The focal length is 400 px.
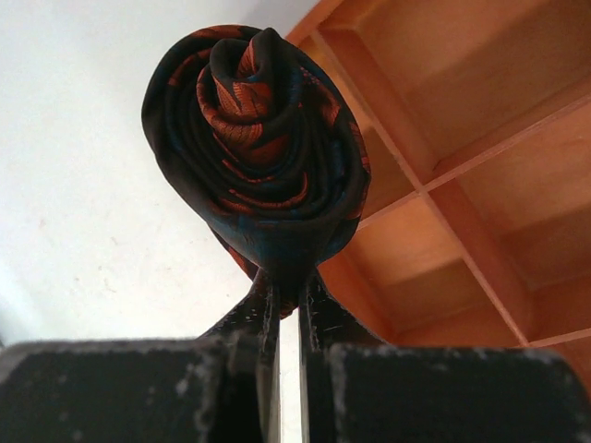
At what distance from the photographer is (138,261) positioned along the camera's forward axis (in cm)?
37.1

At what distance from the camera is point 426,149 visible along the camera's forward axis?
0.656ft

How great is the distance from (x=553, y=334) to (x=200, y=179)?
0.529 feet

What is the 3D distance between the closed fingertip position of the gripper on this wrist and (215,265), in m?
0.18

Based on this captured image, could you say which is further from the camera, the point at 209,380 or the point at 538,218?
the point at 538,218

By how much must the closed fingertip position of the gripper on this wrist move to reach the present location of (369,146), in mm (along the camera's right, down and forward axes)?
(43, -60, 71)

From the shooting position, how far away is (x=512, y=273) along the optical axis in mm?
203

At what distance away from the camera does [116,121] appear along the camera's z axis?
0.31 meters

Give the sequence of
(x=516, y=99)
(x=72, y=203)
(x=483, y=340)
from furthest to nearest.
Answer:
(x=72, y=203), (x=483, y=340), (x=516, y=99)

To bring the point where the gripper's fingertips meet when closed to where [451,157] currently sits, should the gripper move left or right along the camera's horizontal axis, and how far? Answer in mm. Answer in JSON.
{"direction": "right", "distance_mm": 79}

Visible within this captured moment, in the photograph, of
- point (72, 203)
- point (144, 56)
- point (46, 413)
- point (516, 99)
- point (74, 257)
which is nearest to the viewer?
point (46, 413)

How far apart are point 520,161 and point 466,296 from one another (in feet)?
0.27

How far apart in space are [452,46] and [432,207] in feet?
0.26

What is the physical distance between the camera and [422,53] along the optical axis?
0.20 m

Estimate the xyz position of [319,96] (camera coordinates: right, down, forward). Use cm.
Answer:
(0.7, -3.7, 11.6)

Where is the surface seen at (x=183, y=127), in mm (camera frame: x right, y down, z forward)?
(-31, -26, 110)

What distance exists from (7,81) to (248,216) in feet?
1.28

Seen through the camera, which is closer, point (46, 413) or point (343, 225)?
point (46, 413)

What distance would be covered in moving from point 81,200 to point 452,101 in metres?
0.34

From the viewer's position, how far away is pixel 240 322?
0.291 feet

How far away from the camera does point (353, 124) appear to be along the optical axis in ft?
0.39

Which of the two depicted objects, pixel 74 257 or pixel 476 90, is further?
pixel 74 257

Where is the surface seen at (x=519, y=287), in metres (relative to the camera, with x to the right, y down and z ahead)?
(0.113, 0.033, 0.200)

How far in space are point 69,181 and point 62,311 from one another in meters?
0.20

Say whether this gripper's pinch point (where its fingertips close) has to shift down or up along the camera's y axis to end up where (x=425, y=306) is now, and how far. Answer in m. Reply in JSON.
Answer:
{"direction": "down", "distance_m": 0.035}

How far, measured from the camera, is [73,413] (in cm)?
3.1

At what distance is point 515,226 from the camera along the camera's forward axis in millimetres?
203
